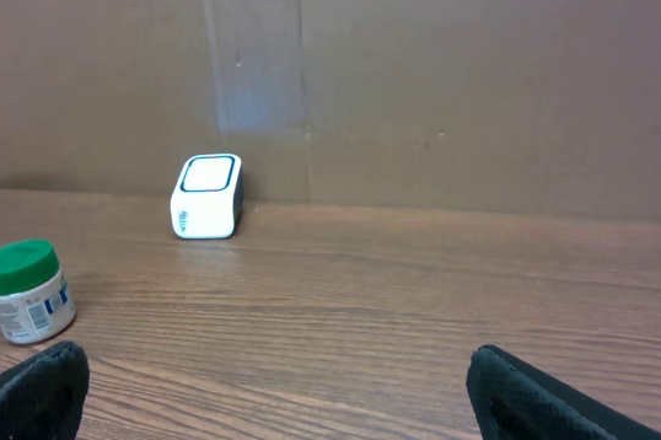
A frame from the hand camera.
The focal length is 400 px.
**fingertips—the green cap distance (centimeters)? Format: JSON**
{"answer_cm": 36.5}

